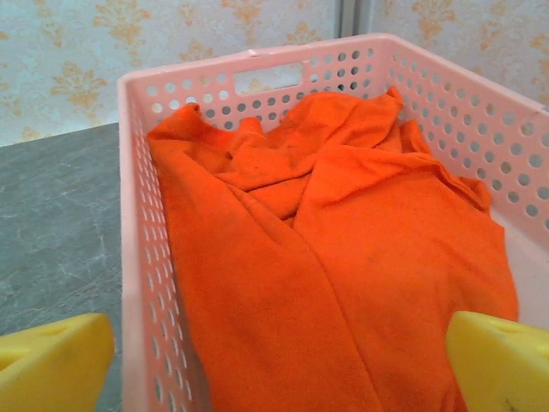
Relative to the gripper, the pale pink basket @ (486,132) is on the right.
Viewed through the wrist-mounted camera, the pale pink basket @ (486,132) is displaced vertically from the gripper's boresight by 0.6 in up.
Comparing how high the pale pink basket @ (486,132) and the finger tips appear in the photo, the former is higher.
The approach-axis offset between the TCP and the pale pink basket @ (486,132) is 6.3 in.
